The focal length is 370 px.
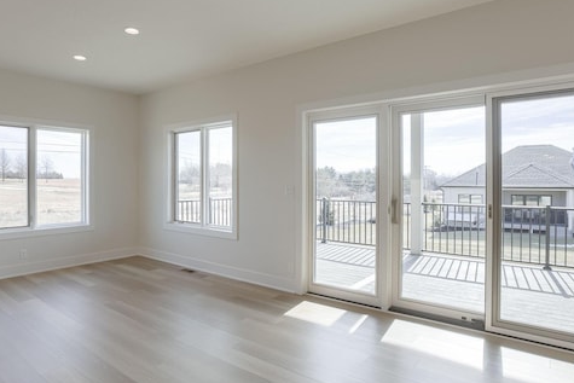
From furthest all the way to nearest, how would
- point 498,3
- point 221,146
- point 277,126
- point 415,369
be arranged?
point 221,146
point 277,126
point 498,3
point 415,369

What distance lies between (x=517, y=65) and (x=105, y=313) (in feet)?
13.8

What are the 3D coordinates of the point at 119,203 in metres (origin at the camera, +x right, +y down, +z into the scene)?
(-2.81, 0.20, 6.05)

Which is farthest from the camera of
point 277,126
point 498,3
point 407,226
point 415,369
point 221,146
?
point 221,146

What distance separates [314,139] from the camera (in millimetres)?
4275

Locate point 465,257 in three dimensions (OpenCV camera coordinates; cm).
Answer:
(165, 62, 344)

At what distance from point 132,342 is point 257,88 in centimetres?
313

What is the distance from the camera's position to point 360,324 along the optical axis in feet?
11.0

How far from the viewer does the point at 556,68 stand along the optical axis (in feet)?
9.14

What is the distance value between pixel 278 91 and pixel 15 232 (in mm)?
4013

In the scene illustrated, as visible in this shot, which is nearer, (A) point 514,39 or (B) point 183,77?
(A) point 514,39

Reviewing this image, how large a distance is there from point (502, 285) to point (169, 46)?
13.1 feet

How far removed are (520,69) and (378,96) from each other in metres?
1.16

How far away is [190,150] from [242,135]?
1275mm

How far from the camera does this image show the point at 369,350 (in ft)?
9.23

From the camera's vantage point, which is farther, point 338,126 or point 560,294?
point 338,126

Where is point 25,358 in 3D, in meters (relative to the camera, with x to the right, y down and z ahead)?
(-1.89, 1.21, 2.61)

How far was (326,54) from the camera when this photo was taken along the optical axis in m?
3.99

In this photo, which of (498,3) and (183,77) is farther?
(183,77)

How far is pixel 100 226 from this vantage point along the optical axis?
5.80 meters

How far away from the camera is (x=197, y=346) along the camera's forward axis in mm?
2860

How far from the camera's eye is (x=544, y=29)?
2.83 meters

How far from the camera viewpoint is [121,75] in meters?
5.02
